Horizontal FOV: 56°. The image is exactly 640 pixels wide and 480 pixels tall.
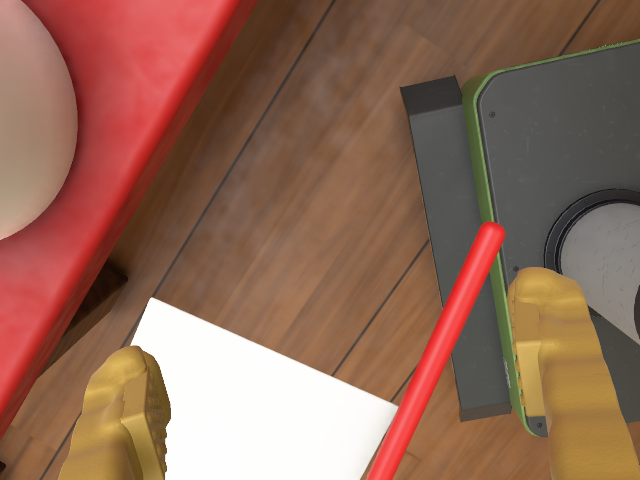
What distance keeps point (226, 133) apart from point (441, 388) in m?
0.66

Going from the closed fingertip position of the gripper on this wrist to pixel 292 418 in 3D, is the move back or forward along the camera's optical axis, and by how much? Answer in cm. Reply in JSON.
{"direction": "forward", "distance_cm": 23.5}

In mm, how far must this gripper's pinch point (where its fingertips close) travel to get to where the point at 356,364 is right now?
1071

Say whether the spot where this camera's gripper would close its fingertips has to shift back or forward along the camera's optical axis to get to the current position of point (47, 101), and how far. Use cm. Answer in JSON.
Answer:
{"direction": "forward", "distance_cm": 15.4}

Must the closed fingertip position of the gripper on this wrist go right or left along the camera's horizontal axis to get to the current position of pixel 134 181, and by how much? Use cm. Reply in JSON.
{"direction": "left", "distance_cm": 12.1}

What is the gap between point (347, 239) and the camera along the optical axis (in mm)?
1160

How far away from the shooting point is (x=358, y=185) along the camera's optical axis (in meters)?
1.14

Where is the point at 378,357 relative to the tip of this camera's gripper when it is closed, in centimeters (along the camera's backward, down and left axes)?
(-104.1, 20.6, -11.3)

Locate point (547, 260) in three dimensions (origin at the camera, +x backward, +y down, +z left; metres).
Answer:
(-0.906, 0.031, -0.342)

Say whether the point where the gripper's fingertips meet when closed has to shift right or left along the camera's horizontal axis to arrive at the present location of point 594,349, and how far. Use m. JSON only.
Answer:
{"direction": "right", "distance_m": 0.051}

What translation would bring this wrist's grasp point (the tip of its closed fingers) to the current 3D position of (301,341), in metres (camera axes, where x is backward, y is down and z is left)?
(-1.038, 0.173, 0.041)

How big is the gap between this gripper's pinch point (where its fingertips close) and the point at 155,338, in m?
0.25

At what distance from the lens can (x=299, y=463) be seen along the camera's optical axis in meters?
0.41

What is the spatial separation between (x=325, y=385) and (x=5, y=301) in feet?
0.71

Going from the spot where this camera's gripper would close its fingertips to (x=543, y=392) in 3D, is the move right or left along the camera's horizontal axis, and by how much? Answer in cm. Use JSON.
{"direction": "right", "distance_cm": 3.8}

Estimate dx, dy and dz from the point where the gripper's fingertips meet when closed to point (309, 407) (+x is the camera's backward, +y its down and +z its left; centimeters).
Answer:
(-23.3, 8.2, 1.1)

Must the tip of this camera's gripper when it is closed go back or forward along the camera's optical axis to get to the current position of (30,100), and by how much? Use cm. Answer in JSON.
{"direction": "forward", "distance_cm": 13.6}

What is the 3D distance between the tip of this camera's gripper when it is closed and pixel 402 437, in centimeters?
23.6

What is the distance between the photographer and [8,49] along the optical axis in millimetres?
295

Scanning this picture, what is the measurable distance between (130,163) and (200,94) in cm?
6.9
